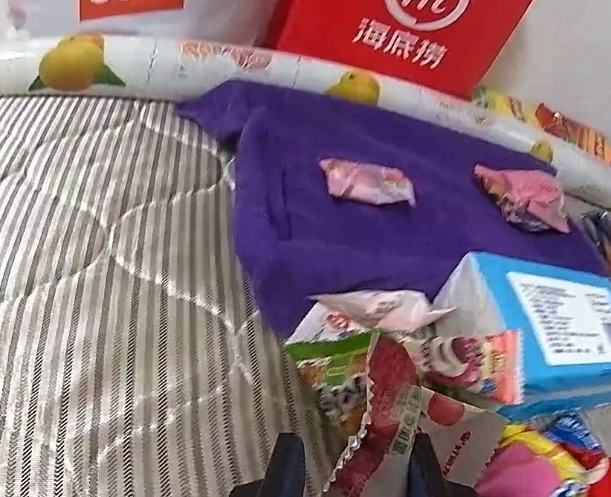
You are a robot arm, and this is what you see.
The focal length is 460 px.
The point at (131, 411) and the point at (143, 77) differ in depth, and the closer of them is the point at (131, 411).
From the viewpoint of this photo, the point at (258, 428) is 7.9 inches away.
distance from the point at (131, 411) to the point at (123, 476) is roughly 1.2 inches
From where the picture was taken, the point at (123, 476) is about 6.5 inches away.
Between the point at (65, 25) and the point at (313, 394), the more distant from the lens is the point at (65, 25).
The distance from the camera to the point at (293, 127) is 15.0 inches.
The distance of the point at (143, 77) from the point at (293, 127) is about 5.3 inches.
